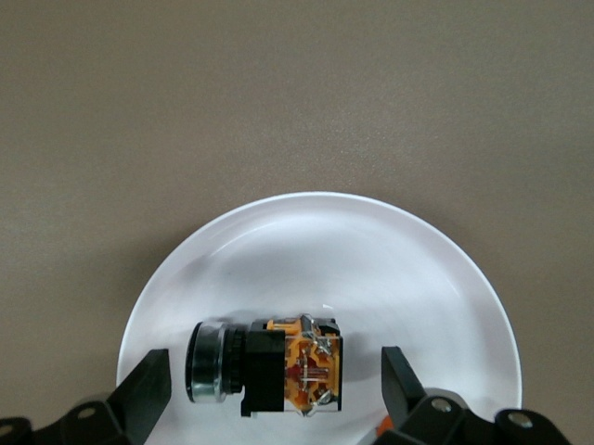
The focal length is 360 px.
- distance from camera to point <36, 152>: 17.7 centimetres
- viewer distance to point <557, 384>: 18.1 centimetres
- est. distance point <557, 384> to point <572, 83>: 15.1 centimetres
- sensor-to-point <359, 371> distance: 17.9 centimetres
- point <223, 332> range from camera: 15.9 centimetres
